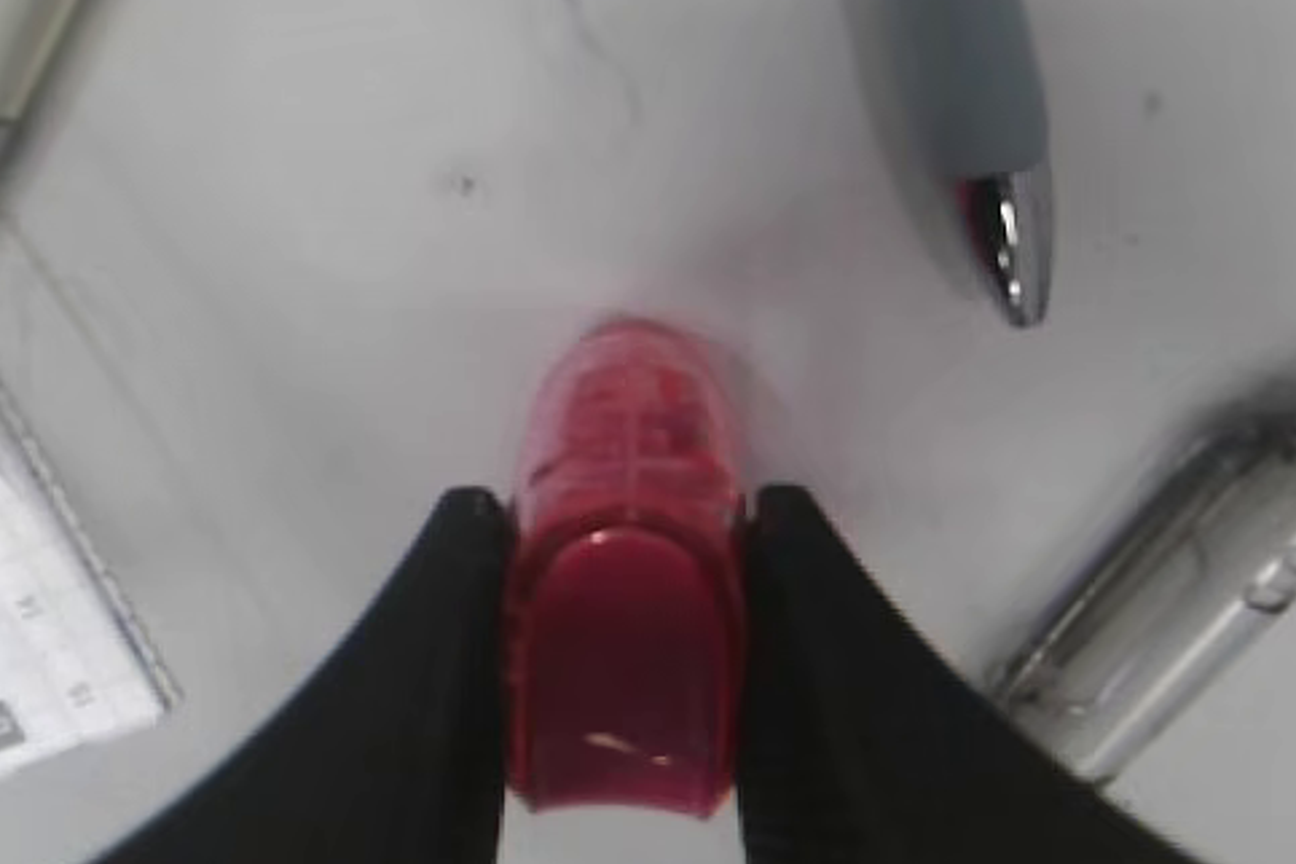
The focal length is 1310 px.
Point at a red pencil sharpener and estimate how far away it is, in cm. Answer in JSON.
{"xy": [623, 583], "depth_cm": 10.0}
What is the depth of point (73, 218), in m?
0.130
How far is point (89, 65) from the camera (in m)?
0.124
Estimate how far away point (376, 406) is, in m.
0.135
